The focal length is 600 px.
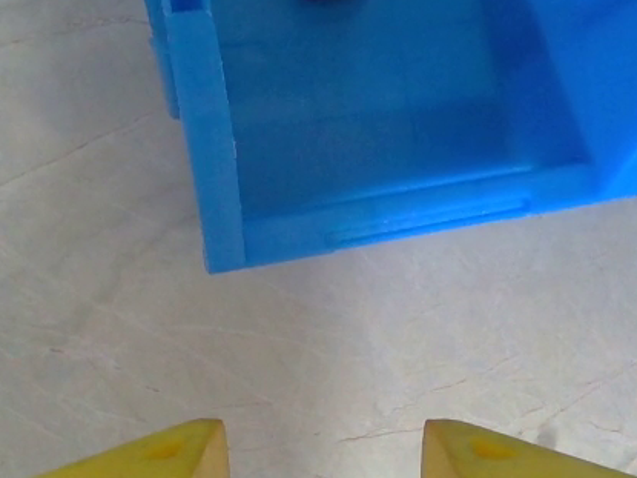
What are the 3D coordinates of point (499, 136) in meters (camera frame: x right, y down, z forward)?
(0.080, -0.046, 0.265)

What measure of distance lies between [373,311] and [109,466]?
18.7 cm

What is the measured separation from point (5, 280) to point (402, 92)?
6.95 inches

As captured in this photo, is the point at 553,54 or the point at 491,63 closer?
the point at 553,54

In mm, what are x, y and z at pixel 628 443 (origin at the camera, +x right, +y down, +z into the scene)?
(143, 94, 277)

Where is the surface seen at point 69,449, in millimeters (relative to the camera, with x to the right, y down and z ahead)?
(-95, 80, 230)

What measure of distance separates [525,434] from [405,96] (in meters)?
0.16

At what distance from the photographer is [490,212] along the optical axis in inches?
8.40

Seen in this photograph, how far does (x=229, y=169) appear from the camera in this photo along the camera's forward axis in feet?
0.49

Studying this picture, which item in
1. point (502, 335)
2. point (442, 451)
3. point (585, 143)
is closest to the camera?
point (442, 451)

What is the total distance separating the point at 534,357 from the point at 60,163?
216 millimetres

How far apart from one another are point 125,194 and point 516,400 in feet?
0.62

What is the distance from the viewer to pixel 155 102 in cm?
24.0

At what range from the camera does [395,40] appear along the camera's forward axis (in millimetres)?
259

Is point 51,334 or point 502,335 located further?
point 502,335

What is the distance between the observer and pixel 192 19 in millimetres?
134

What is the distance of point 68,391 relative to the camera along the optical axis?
230 millimetres

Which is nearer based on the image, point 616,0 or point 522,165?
point 616,0

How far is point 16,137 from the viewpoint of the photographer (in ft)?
0.75

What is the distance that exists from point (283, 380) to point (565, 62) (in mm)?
165

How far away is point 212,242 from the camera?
17.8cm

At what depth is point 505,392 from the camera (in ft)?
0.87

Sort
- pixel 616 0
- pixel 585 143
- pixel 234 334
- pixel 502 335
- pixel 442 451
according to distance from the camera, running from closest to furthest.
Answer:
pixel 442 451, pixel 616 0, pixel 585 143, pixel 234 334, pixel 502 335
